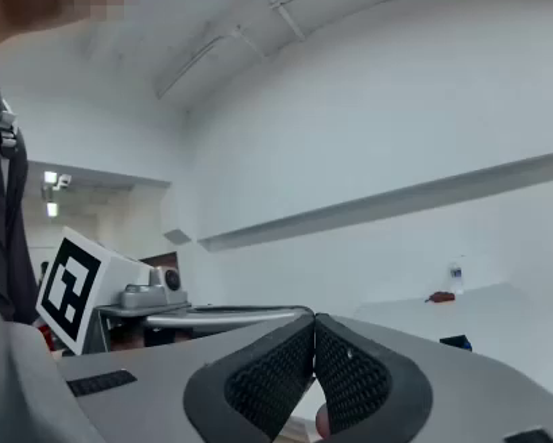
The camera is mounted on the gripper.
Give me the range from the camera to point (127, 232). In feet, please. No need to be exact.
It's about 11 feet away.

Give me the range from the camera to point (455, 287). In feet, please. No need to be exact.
It's about 3 feet away.

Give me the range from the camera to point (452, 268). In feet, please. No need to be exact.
It's about 3 feet away.

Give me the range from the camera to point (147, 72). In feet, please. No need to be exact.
It's about 6 feet away.

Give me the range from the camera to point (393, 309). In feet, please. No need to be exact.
It's about 3 feet away.

